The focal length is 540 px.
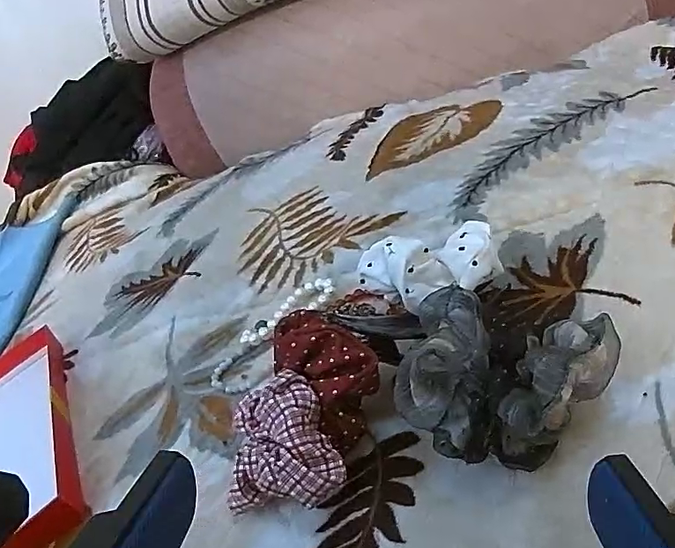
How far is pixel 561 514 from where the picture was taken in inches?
8.36

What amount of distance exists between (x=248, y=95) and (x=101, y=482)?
0.537 metres

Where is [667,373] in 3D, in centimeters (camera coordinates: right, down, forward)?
(16.9, 5.0, 23.8)

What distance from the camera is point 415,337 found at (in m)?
0.283

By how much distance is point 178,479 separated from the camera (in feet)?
0.348

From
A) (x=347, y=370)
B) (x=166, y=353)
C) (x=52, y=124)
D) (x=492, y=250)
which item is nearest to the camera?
(x=347, y=370)

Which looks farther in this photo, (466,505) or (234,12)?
(234,12)

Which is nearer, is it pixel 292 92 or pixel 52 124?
pixel 292 92

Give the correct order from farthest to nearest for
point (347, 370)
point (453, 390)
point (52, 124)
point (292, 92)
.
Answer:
point (52, 124) > point (292, 92) > point (347, 370) > point (453, 390)

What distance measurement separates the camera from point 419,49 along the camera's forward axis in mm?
638

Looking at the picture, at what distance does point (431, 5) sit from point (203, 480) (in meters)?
0.583

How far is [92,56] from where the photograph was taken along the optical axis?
98.2 cm

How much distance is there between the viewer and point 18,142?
1023mm

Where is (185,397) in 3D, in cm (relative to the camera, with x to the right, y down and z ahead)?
(-11.6, 9.2, 39.1)

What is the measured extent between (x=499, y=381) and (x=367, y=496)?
96 millimetres

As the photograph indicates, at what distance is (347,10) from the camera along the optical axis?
63.6 cm

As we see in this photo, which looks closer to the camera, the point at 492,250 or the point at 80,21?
the point at 492,250

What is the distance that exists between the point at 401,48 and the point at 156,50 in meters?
0.341

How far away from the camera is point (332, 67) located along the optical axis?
2.211ft

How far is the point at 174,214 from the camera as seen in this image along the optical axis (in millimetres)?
662

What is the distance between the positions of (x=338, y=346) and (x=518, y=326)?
113 mm

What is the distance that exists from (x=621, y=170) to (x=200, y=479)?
0.375 meters

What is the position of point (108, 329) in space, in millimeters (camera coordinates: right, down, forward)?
(-234, 54, 516)
